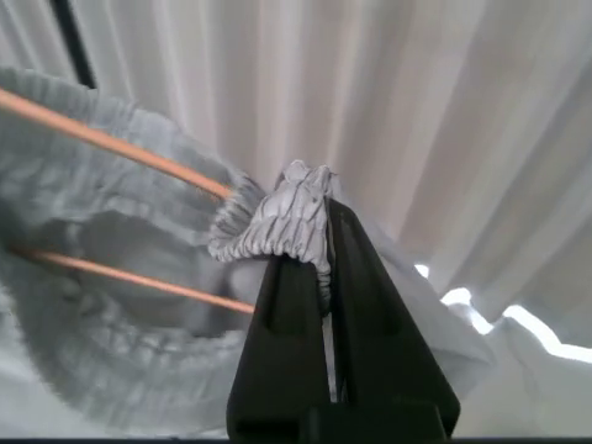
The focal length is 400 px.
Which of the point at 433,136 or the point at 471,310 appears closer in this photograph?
the point at 433,136

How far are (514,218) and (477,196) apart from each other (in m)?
0.11

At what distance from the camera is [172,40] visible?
45.87 inches

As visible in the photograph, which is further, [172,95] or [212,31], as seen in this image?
[172,95]

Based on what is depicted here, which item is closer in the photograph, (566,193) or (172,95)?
(566,193)

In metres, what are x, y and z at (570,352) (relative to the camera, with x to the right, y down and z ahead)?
(0.830, 0.394, 1.225)

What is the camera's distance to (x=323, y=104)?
43.11 inches

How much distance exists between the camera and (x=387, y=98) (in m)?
1.00

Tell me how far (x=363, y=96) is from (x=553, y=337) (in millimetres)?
957

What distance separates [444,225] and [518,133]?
13.54 inches

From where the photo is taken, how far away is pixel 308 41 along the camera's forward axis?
0.98 m

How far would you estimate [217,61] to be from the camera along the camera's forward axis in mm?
1138

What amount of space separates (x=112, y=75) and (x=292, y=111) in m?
0.71

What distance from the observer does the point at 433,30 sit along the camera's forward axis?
0.84 metres

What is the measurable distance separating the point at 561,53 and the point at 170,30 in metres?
0.97

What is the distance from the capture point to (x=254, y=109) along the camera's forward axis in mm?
1225

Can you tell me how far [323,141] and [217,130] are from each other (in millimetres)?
378

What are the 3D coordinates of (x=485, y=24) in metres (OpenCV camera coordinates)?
(0.370, -0.388, 0.789)

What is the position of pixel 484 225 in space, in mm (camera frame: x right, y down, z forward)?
(507, 8, 1097)

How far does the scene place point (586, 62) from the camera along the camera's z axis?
0.76 m

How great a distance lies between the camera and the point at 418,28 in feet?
2.79
